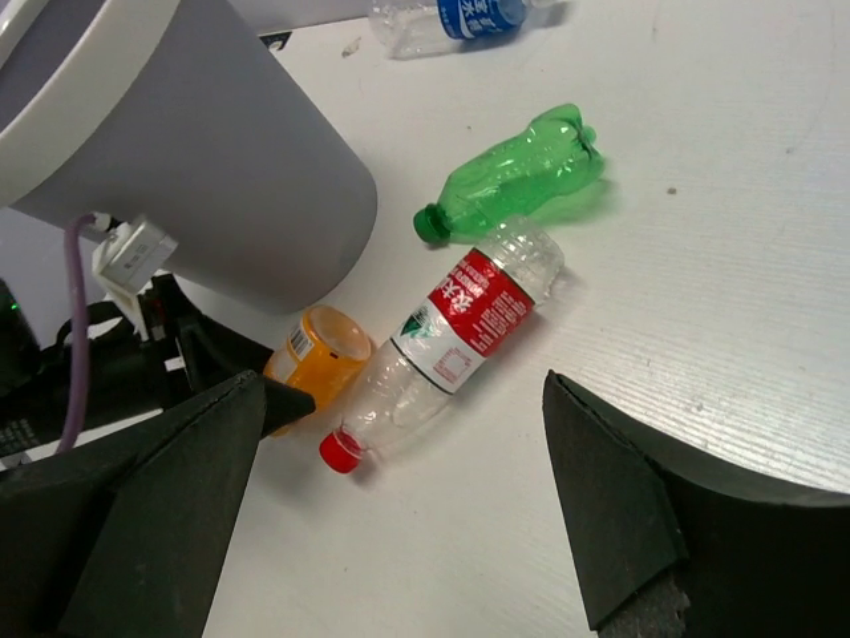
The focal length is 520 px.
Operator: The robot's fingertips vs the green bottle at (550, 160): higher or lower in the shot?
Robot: In the shot, the robot's fingertips appear lower than the green bottle at (550, 160).
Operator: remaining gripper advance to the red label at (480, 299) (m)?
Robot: Approximately 0.156 metres.
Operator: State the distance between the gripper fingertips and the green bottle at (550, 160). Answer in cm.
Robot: Roughly 27.8 centimetres.
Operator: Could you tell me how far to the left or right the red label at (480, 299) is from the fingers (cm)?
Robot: I'd say 4.2 centimetres right.
